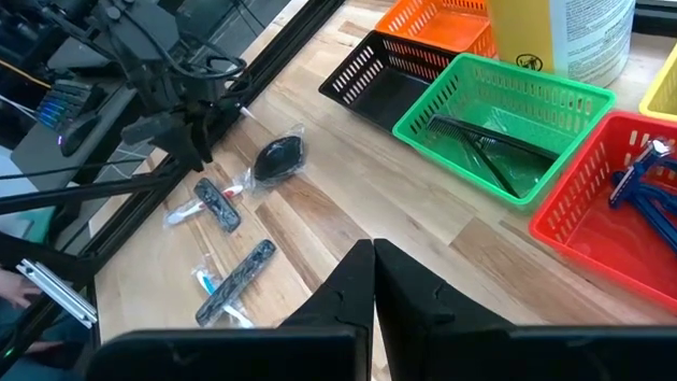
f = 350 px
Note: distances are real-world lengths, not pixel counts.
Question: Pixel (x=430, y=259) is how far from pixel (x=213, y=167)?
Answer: Approximately 43 centimetres.

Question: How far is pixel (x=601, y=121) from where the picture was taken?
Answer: Approximately 25 centimetres.

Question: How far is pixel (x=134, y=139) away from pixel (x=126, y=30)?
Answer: Approximately 12 centimetres.

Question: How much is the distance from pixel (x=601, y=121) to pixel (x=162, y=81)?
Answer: Approximately 46 centimetres.

